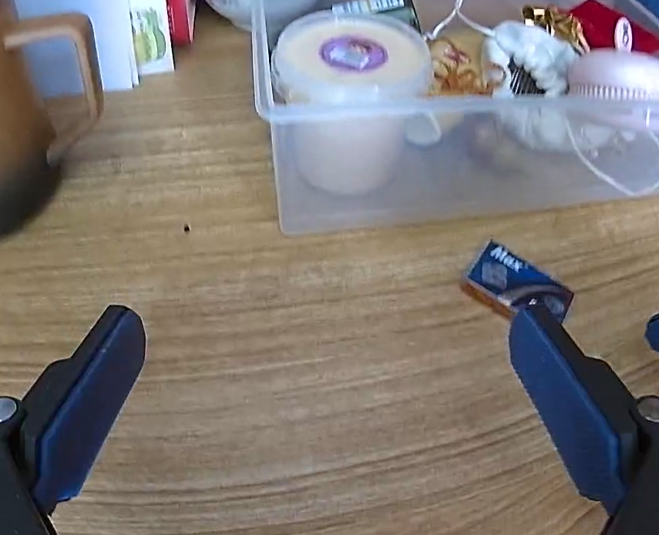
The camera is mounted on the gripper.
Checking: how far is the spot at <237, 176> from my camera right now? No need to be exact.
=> 23 cm
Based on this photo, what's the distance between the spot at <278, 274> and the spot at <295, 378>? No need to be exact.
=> 5 cm
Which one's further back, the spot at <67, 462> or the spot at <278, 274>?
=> the spot at <278, 274>
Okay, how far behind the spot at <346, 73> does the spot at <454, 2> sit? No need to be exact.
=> 9 cm
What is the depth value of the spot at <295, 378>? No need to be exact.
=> 17 cm
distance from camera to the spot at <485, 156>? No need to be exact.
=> 18 cm
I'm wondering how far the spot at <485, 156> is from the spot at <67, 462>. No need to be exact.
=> 18 cm
